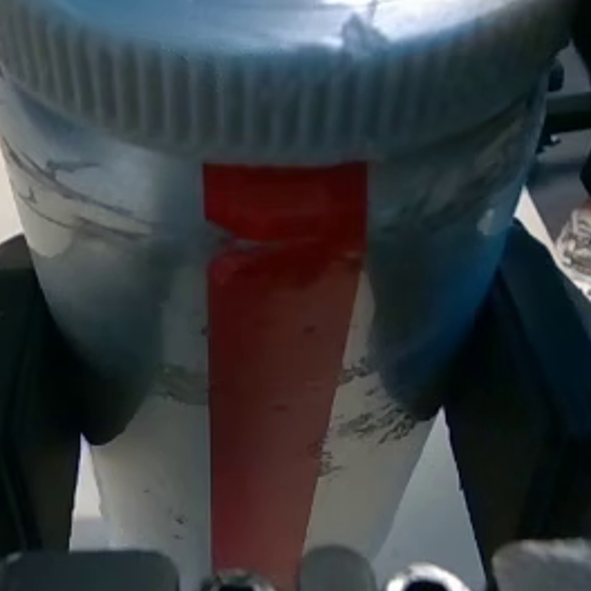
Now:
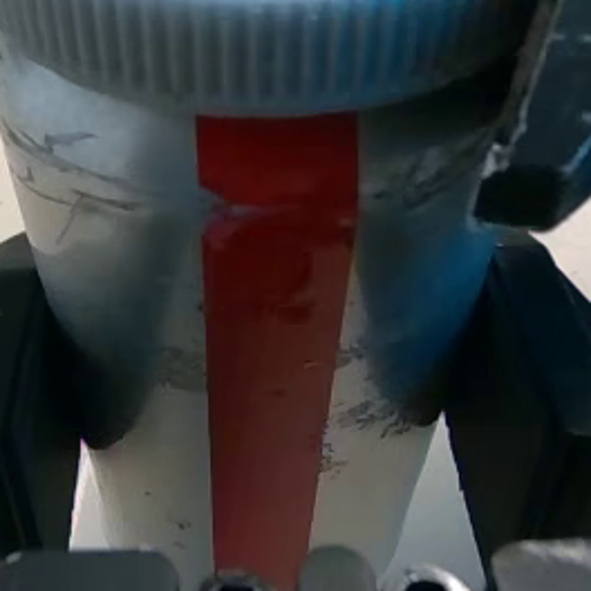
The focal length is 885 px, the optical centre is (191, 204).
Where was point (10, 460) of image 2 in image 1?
on the gripper
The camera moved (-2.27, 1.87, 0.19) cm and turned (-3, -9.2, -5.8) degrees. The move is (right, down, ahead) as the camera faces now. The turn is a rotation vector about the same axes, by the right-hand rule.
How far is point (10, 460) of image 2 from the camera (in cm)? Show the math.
In image 1: it moves with the camera, so can't triangulate
Depth by eye ≈ 8.9 cm
